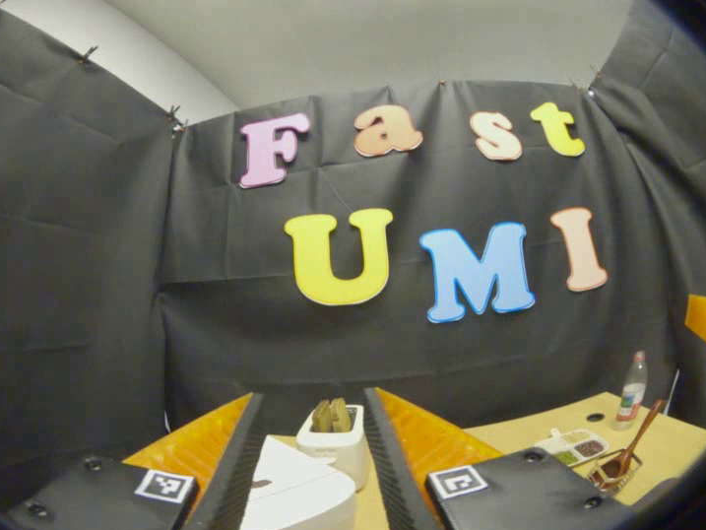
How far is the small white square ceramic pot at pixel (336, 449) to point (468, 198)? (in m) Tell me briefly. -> About 0.904 meters, straight-line.
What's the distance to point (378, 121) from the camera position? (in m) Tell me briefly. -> The depth is 1.114 meters.
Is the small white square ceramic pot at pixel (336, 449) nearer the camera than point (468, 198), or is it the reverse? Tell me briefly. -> The nearer one is the small white square ceramic pot at pixel (336, 449).
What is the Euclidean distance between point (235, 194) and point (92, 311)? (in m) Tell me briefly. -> It comes to 0.741 meters.
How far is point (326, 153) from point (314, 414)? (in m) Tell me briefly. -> roughly 0.993 meters
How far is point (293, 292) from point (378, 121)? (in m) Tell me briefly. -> Around 0.803 meters, point to point.
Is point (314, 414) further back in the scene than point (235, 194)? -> No
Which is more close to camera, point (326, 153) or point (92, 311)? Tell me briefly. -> Point (92, 311) is in front.
